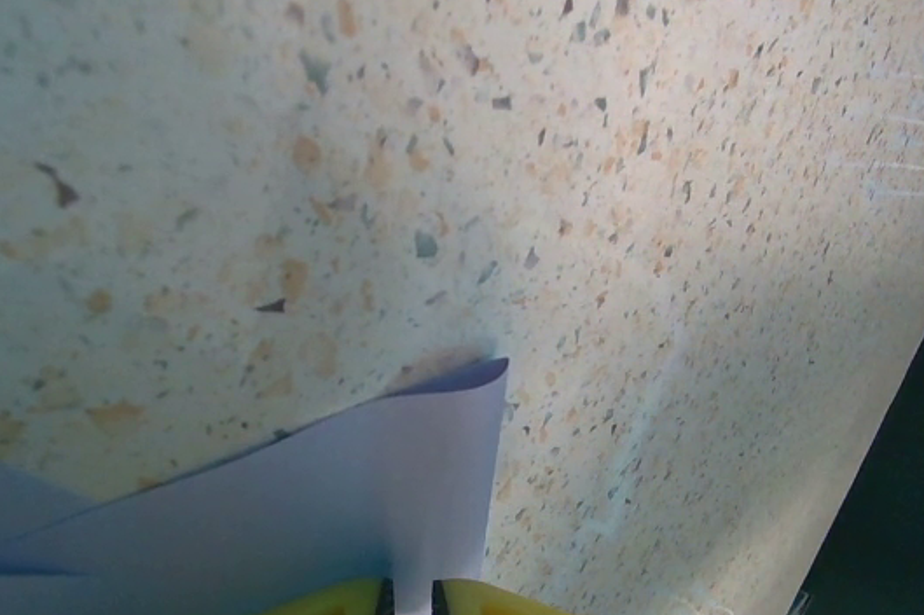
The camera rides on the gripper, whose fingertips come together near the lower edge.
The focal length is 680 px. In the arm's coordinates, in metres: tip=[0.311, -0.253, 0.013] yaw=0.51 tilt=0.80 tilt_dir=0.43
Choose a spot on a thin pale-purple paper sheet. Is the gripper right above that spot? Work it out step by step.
Thin pale-purple paper sheet: pixel (376, 491)
Going straight down, the gripper lands at: (394, 596)
Offset right in the picture ≈ -0.002 m
Offset up in the picture ≈ 0.021 m
Picture right, in the arm's axes = (cos(yaw), sin(yaw)) = (cos(0.51), sin(0.51)) = (0.873, 0.488)
Picture up, in the arm's axes = (-sin(yaw), cos(yaw)) = (-0.488, 0.873)
Move = offset right × picture right + offset up × picture up = -0.002 × (0.873, 0.488) + 0.021 × (-0.488, 0.873) = (-0.012, 0.017) m
Target = tip + move = (0.311, -0.253) + (-0.012, 0.017) = (0.299, -0.236) m
Length of the move = √((-0.012)² + 0.017²) = 0.021 m
Lined up (within 0.02 m)? 0.021 ≥ 0.02, so no
